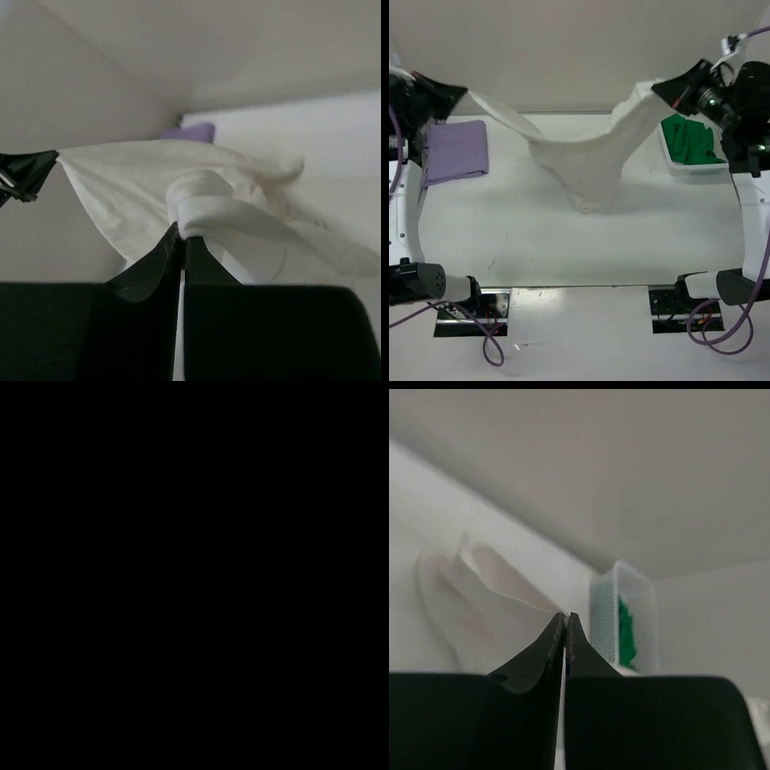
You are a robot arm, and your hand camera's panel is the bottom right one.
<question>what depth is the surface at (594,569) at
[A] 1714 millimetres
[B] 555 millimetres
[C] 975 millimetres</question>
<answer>C</answer>
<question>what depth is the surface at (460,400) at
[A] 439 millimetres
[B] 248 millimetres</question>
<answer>A</answer>
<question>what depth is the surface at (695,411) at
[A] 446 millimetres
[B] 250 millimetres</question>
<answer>A</answer>
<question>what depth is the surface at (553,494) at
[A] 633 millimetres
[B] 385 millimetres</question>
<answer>A</answer>
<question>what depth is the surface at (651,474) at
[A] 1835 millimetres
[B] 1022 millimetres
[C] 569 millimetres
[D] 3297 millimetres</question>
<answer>C</answer>
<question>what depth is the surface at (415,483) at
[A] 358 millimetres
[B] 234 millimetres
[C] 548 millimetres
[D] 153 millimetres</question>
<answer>C</answer>
